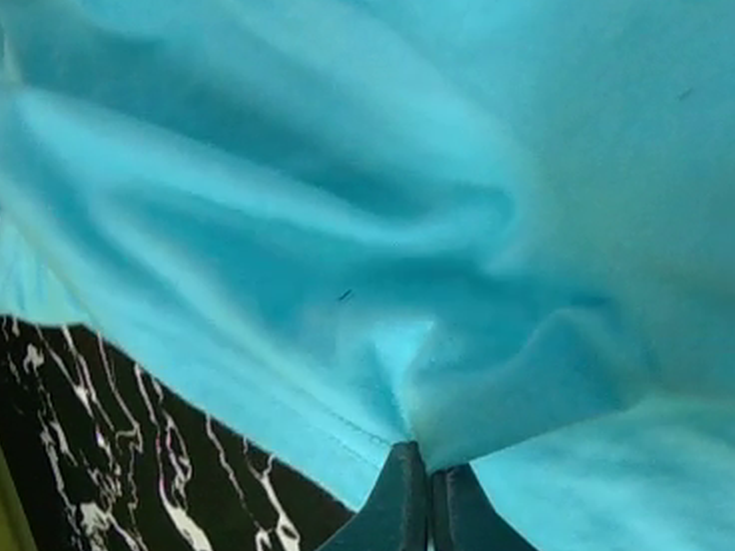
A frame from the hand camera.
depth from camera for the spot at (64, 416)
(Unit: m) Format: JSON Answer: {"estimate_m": 0.340}
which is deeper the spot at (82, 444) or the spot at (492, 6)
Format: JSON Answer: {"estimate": "spot at (82, 444)"}
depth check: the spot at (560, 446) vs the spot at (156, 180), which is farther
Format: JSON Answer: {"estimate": "spot at (156, 180)"}
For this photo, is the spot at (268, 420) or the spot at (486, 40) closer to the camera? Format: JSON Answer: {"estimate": "spot at (486, 40)"}
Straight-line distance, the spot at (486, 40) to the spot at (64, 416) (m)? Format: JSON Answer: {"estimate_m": 0.272}
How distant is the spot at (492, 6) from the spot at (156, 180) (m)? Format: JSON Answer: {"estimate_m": 0.085}
